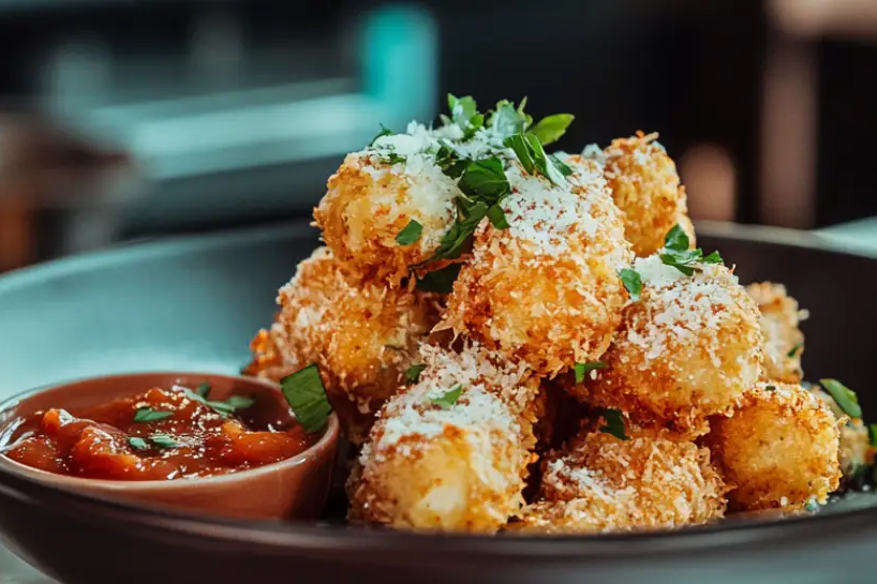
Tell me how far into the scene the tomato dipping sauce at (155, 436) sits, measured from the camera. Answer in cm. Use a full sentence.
The tomato dipping sauce at (155, 436) has a depth from the camera of 48.1 cm.
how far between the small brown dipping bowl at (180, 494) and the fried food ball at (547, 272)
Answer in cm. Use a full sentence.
The vector from the small brown dipping bowl at (180, 494) to the fried food ball at (547, 272) has a length of 8.6 cm.
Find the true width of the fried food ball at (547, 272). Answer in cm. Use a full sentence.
The fried food ball at (547, 272) is roughly 3.3 cm across.
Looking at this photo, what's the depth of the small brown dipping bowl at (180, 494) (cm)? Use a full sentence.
Seen from the camera, the small brown dipping bowl at (180, 494) lies at a depth of 45.0 cm.
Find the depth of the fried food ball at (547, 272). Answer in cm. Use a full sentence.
The camera is separated from the fried food ball at (547, 272) by 46.1 cm.
